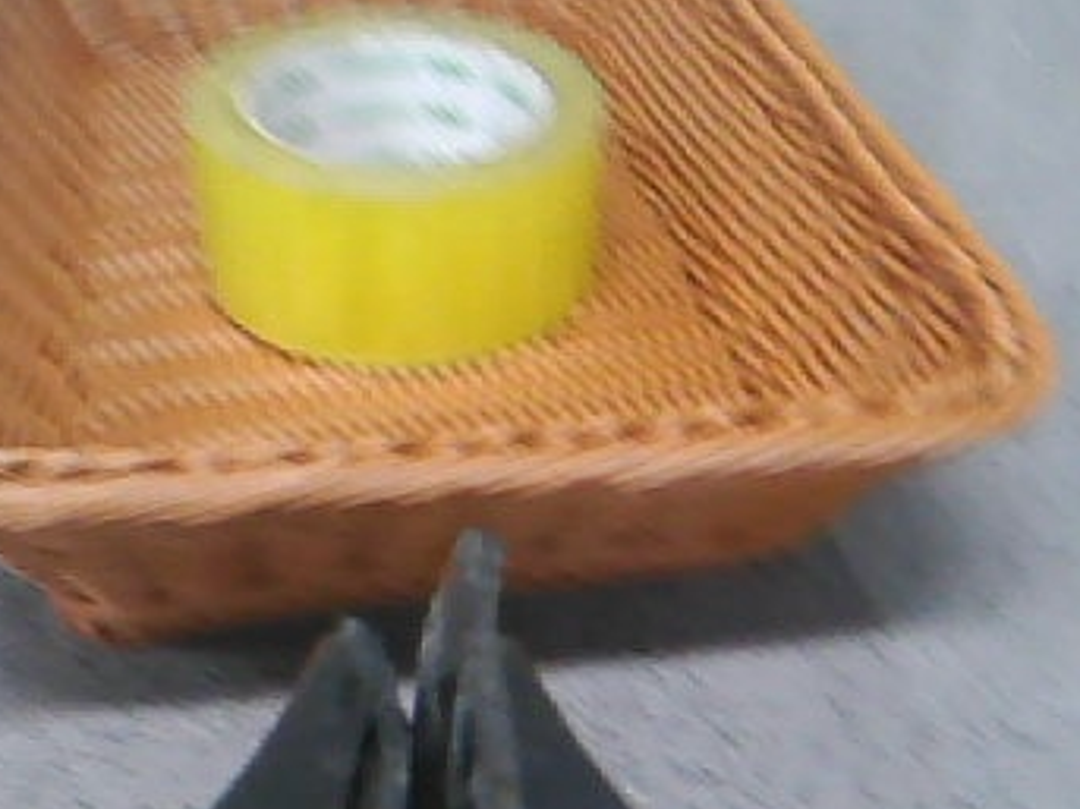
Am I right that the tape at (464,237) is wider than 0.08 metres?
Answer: yes
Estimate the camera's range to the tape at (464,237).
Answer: around 37.3 centimetres
